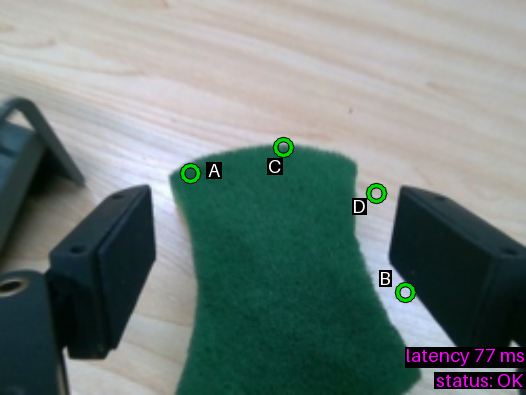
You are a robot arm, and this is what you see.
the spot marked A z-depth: 143 millimeters
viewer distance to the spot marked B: 154 millimeters
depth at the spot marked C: 152 millimeters
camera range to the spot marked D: 177 millimeters
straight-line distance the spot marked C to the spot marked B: 80 millimeters
